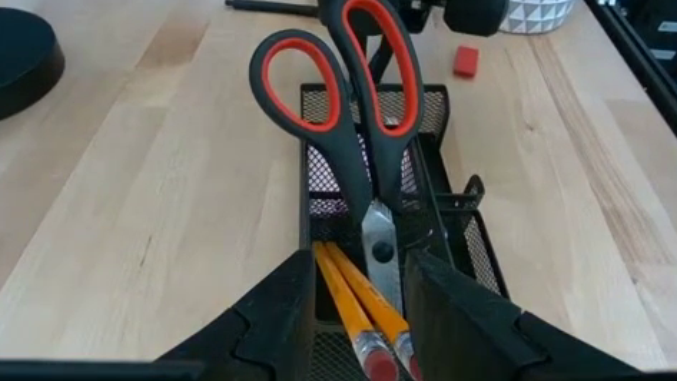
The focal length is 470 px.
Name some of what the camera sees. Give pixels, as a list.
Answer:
- red-handled scissors [345,89]

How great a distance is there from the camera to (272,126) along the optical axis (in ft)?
1.215

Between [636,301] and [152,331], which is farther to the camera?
[636,301]

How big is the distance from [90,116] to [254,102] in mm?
132

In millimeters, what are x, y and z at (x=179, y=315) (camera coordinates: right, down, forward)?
(-89, 70, 252)

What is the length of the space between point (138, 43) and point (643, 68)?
495 millimetres

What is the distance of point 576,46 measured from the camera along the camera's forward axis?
0.499 metres

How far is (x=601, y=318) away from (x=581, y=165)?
136 millimetres

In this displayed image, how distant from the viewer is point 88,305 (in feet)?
0.818

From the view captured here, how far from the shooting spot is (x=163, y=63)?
41.8 centimetres

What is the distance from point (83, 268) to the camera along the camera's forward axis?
10.45 inches

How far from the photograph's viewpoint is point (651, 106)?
1.429ft

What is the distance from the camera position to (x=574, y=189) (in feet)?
1.155

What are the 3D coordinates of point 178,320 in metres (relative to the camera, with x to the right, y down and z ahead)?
(-0.089, 0.072, 0.251)

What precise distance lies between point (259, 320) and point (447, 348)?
0.032m

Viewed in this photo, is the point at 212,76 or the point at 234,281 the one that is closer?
the point at 234,281

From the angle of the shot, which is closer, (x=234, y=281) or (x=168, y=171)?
(x=234, y=281)

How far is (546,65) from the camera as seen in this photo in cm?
46.9
